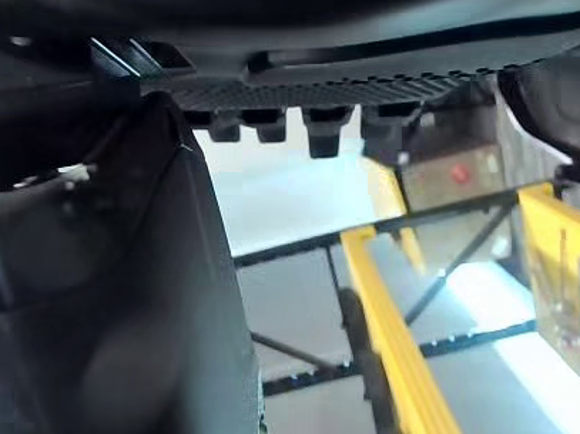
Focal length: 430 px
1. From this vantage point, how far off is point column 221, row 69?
~0.065 m.
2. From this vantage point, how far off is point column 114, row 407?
~0.057 m.
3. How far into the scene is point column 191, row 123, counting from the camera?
~0.115 m.
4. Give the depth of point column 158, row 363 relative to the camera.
~0.061 m.
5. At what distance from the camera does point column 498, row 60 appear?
~0.074 m.
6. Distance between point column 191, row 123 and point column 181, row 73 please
~0.051 m.
